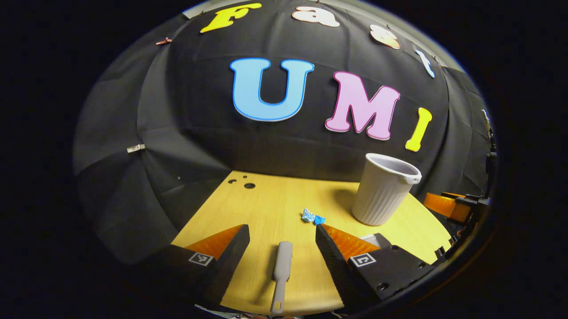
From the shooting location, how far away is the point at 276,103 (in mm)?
504

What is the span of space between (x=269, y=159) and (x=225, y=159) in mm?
215

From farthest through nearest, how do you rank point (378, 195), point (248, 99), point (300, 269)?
point (248, 99), point (378, 195), point (300, 269)

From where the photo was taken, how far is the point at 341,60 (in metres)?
0.403

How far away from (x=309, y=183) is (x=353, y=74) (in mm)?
622

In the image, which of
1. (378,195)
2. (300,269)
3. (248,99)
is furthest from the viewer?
(248,99)

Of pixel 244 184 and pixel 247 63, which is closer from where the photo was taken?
pixel 247 63

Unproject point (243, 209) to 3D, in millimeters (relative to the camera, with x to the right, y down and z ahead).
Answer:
(-141, 192, 464)

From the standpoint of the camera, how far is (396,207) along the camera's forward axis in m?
0.338

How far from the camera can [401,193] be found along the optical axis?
1.005ft

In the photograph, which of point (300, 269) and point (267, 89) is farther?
point (267, 89)

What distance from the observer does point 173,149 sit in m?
0.495

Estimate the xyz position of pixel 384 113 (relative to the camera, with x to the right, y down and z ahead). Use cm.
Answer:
(45.4, -25.0, 48.5)

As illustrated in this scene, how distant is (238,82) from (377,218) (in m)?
0.762

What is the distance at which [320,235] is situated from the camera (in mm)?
125

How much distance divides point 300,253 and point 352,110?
61.6cm

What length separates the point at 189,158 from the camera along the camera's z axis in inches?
22.39

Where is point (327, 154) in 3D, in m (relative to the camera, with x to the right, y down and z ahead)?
(0.204, -0.038, 0.632)

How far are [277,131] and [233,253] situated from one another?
0.539 meters

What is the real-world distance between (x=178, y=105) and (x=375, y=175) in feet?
2.763

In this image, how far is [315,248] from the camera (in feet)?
1.079

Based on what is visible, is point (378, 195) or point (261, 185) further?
point (261, 185)

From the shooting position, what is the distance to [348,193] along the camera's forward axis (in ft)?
2.052
